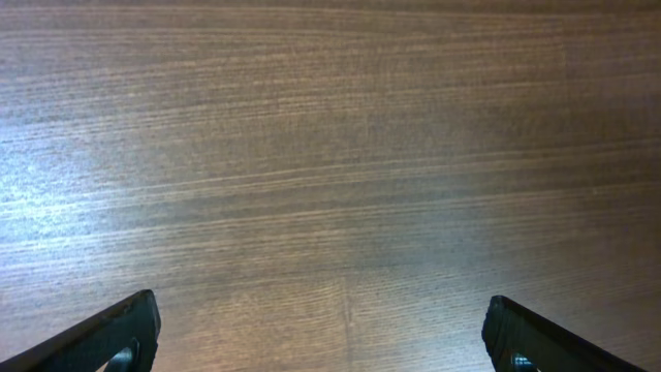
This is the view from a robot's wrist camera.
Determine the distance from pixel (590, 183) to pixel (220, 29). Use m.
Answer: They're about 0.267 meters apart.
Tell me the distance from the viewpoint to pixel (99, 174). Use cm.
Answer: About 19.4 centimeters from the camera.
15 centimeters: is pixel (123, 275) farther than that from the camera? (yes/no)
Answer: Yes
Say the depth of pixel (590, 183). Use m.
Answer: Estimated at 0.232 meters.
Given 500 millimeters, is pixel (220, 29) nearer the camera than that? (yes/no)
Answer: Yes
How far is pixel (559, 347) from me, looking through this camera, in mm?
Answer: Maybe 66 millimeters.
